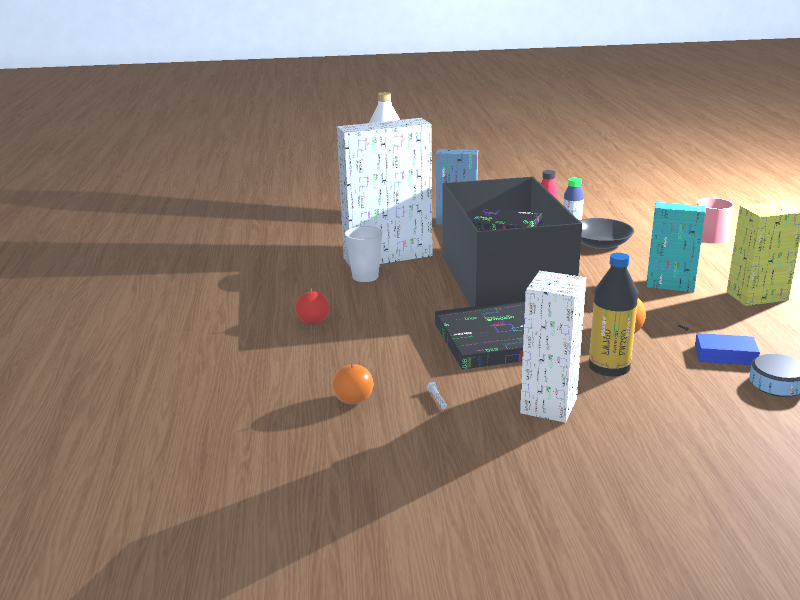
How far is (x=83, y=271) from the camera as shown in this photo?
1.863m

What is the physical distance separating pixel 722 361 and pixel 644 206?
0.803 metres

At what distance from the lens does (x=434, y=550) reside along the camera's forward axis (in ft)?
3.440

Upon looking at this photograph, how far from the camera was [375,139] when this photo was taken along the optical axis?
5.726 ft

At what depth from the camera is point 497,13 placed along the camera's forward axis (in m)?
4.293

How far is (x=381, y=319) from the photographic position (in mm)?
1622

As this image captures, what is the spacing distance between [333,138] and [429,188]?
42.88 inches

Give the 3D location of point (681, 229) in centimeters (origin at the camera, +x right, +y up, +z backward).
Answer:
(54.4, 13.6, -165.5)

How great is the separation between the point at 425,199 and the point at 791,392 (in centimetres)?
83.0

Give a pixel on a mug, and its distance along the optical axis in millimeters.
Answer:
[716, 220], 1907 millimeters

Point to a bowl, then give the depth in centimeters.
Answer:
[604, 232], 198.1 centimeters

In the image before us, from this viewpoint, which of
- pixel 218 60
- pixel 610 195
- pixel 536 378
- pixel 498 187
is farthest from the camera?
pixel 218 60

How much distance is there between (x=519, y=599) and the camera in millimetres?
973

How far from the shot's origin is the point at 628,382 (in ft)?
4.578

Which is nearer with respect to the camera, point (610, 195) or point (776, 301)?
point (776, 301)

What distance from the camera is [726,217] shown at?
1906 mm

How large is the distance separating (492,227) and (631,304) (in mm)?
389

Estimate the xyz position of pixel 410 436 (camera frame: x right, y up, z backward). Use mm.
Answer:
(16, -203, -1270)

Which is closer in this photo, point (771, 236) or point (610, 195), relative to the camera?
point (771, 236)
